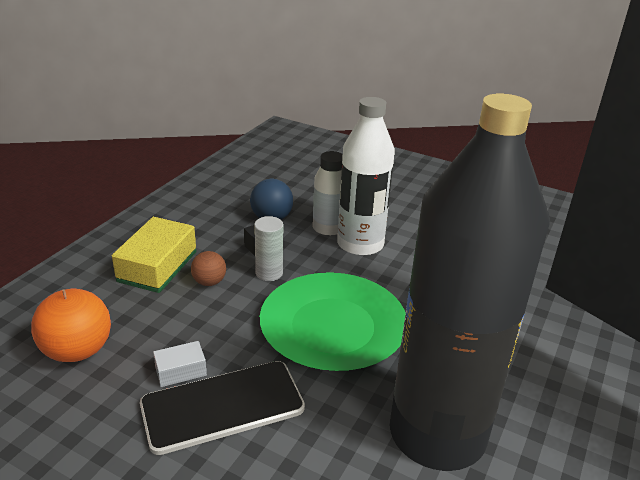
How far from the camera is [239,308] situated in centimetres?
71.0

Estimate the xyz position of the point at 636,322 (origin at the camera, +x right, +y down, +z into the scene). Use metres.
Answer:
(0.283, 0.074, 0.576)

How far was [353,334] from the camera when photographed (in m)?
0.676

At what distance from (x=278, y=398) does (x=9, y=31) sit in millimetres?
2747

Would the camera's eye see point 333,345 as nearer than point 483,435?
No

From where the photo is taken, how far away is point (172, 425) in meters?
0.564

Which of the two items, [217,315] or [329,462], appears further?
[217,315]

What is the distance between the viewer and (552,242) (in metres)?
0.843

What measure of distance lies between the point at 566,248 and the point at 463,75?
282.7 cm

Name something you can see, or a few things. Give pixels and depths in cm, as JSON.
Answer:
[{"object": "ball", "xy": [271, 199], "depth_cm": 82.1}, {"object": "bottle", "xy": [469, 291], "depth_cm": 43.9}]

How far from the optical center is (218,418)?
572mm

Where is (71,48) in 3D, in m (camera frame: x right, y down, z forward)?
(-1.102, -0.849, 2.861)

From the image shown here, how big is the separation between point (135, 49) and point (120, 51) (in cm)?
6.7

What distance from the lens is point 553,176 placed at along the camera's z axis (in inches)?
117.31

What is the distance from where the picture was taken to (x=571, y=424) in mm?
592

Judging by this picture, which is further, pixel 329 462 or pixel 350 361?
pixel 350 361

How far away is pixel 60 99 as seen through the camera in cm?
297.8

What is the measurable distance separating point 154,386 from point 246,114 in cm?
268.2
